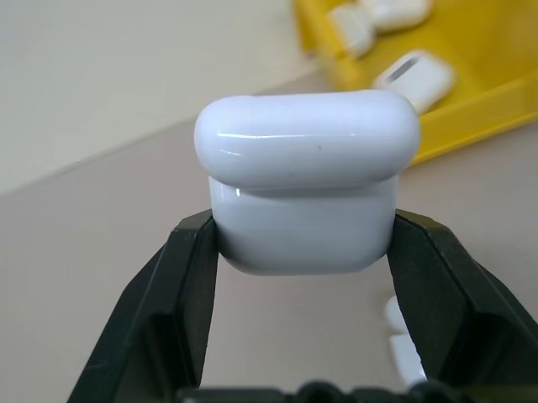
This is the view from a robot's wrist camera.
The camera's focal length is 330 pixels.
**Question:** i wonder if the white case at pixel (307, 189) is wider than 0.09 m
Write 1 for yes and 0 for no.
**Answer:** 0

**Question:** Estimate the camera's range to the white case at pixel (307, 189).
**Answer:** 8.0 cm

